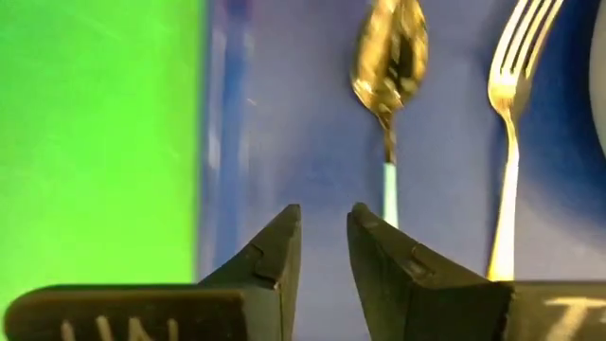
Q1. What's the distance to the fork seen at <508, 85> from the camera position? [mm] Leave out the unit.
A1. 173

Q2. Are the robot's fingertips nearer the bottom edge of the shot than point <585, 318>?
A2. no

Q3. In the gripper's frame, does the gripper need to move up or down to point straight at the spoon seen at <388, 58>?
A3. up

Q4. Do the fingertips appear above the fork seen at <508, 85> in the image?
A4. no

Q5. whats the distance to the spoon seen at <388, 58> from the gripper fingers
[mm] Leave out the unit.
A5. 105

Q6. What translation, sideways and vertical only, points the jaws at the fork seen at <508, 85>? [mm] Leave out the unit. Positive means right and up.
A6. 107, 40

